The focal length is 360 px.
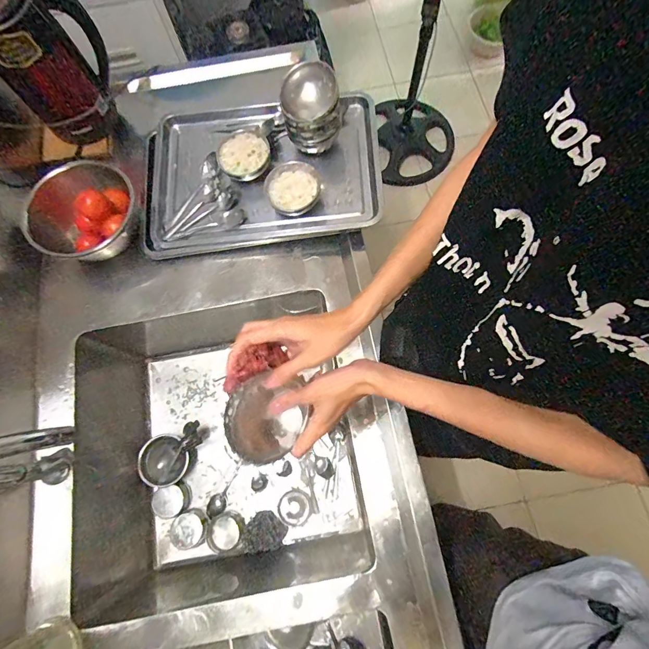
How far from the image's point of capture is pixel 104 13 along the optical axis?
0.906m

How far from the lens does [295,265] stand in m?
0.766

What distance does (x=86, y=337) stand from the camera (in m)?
0.768

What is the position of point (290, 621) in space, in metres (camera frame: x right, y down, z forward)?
(-0.054, 0.473, 0.581)

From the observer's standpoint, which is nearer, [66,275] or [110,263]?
[110,263]

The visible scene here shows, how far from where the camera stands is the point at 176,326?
90.2cm

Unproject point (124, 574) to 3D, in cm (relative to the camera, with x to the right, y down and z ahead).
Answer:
(-43.8, 54.7, 79.8)

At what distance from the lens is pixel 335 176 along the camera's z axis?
29.88 inches

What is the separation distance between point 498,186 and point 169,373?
35.11 inches

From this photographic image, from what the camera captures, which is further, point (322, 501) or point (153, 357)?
point (153, 357)

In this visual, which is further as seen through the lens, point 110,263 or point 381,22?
point 381,22

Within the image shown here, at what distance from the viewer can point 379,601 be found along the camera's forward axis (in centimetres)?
58.5

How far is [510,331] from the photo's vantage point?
1.113 feet

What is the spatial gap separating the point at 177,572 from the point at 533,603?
0.739 m

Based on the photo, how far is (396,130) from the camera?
174.3 cm

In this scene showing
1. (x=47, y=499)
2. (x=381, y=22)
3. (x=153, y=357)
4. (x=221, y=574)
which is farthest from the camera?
(x=381, y=22)

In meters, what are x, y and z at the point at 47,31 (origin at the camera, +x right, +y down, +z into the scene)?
(-0.519, -0.549, 0.683)

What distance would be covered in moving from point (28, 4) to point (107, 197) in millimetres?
317

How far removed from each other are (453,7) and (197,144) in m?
2.230

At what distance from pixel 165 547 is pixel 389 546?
0.584m

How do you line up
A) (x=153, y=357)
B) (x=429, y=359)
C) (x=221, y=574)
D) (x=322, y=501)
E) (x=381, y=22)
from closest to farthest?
1. (x=429, y=359)
2. (x=221, y=574)
3. (x=322, y=501)
4. (x=153, y=357)
5. (x=381, y=22)

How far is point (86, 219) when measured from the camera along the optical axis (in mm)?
735

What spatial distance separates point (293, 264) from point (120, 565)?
0.767m
